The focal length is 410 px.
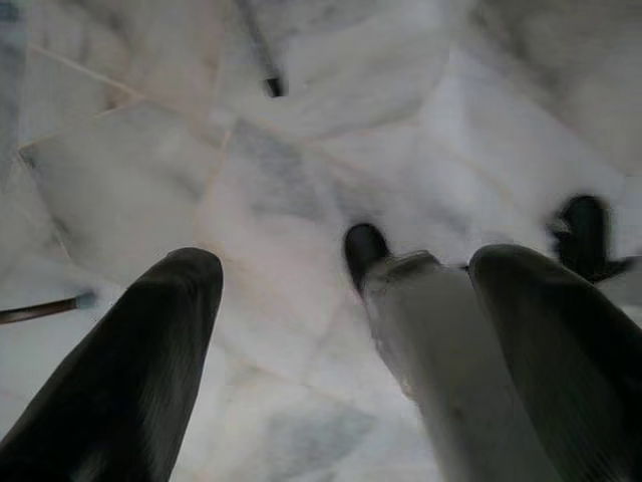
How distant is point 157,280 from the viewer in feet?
0.260

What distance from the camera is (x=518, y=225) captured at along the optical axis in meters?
0.600

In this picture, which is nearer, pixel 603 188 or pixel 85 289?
pixel 603 188

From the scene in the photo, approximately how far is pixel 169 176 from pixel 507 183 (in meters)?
0.510

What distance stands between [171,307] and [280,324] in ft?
1.951

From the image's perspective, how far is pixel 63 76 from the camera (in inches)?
24.85

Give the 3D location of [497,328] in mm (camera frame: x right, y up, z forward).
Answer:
(38, -20, 91)

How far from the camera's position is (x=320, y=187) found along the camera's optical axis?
618mm

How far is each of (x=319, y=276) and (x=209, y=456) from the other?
37.4 cm

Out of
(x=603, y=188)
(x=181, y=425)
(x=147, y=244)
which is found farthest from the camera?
(x=147, y=244)

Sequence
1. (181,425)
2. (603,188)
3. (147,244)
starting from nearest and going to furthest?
(181,425), (603,188), (147,244)

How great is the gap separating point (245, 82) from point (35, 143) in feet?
1.173

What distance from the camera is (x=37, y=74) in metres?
0.635

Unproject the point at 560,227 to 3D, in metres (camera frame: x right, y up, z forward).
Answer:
(0.345, 0.020, 0.598)

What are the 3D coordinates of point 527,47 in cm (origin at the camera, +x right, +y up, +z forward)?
(28.3, 27.0, 56.9)

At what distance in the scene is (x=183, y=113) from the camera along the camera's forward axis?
2.033 feet

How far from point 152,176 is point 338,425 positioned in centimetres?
49.9

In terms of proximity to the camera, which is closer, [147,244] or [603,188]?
[603,188]

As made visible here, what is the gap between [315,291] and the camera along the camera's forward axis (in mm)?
641

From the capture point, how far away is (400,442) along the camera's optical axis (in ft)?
2.186

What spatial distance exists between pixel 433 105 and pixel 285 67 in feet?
0.730

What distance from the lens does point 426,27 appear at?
0.575 metres

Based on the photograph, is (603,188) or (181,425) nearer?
(181,425)
